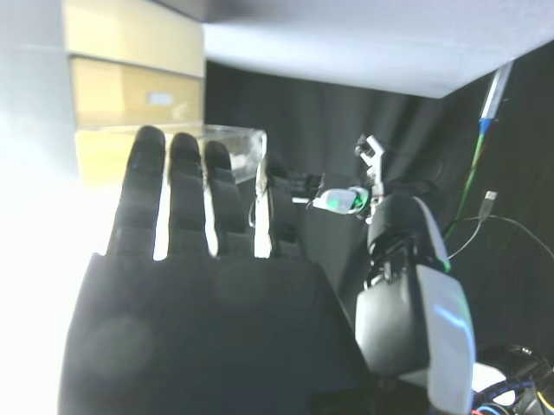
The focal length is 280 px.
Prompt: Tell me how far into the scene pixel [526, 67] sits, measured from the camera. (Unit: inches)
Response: 27.4 in

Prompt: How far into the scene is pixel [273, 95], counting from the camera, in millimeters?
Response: 906 mm

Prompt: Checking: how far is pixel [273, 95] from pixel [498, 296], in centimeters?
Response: 101.9 cm

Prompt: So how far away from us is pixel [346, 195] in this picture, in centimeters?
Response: 41.1 cm

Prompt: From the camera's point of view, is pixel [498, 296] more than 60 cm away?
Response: yes

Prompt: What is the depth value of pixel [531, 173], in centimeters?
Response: 77.1 cm

